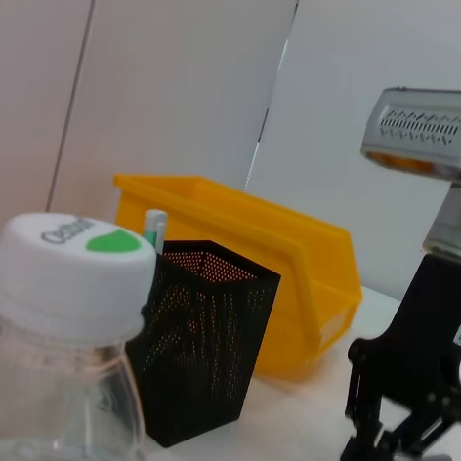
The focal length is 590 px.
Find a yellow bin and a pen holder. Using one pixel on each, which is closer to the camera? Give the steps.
Yellow bin: pixel (303, 248), depth ≈ 46.9 cm
Pen holder: pixel (193, 354), depth ≈ 35.8 cm
Compare the depths: 35.8 < 46.9
Answer: pen holder
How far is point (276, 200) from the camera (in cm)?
96.8
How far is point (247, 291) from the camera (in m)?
0.37
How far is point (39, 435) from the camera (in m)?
0.13
